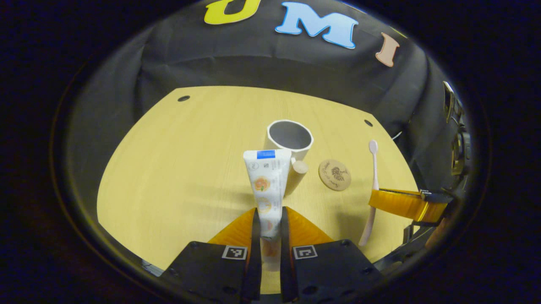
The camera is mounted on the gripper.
Measured from the camera, the tan wooden table near (177,169) is 25.5 cm away.
From the look of it, the black cloth wall near (262,63) is 48.6 cm from the camera.
The estimated depth of pixel (207,128) from the camera is 34.9 cm.
From the viewpoint of this photo, pixel (201,236) is 17.7 cm away.
Measured from the camera, pixel (206,94) is 48.8 cm away.
Out of pixel (263,206) and pixel (262,59), closest to the camera is pixel (263,206).
